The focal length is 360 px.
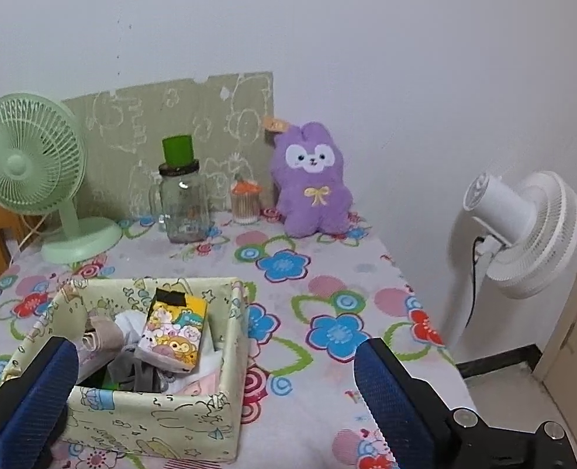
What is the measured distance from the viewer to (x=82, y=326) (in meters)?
0.346

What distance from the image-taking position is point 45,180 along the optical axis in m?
0.467

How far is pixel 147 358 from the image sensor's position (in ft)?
0.894

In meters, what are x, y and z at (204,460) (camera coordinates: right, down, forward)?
(-0.063, 0.192, 0.256)

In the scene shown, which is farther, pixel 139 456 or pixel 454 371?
pixel 454 371

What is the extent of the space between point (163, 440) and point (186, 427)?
0.102 feet

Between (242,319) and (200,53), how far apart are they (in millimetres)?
535

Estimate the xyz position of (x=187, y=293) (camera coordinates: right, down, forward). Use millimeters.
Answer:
(-101, 60, 351)

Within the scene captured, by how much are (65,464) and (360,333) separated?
13.93 inches

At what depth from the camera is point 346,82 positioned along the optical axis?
68.1cm

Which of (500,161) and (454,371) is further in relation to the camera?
(500,161)

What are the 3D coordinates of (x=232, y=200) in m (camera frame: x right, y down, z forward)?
(-0.107, -0.065, 0.685)

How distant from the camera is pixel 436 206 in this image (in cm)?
82.7

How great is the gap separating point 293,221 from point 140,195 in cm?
34.3

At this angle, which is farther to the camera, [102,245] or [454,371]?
[102,245]

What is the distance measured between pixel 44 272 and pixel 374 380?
63.5 cm

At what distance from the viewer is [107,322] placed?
0.285 metres

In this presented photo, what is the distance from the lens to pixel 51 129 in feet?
1.441

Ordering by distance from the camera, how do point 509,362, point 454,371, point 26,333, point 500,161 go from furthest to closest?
point 509,362
point 500,161
point 26,333
point 454,371

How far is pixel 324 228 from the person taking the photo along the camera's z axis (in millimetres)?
639

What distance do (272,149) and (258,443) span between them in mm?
566

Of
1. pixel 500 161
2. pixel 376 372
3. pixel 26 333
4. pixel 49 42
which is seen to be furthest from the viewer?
pixel 500 161

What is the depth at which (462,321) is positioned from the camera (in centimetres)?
88.0
